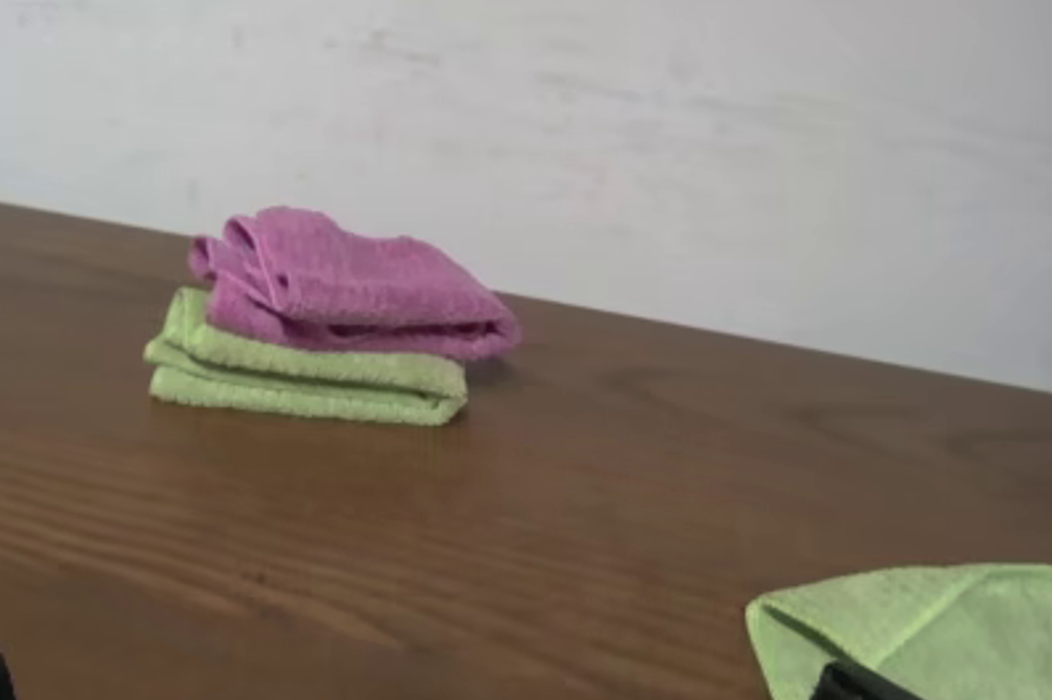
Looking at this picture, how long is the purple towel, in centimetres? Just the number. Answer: 16.7
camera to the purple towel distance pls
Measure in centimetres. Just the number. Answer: 42.1
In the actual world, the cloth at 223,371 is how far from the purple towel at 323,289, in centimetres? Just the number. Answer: 6.8
